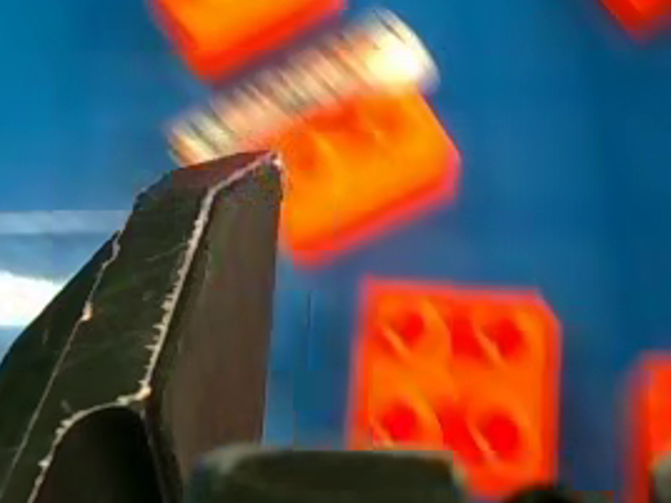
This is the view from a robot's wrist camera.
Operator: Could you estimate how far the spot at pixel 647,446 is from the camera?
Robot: 15.2 centimetres
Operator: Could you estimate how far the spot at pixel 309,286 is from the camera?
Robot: 17.6 centimetres
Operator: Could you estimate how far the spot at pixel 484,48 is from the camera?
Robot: 19.3 centimetres
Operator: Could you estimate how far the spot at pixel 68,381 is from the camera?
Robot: 6.5 centimetres
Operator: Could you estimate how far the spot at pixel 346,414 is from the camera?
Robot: 16.7 centimetres
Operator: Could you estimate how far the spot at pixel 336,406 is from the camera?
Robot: 16.8 centimetres
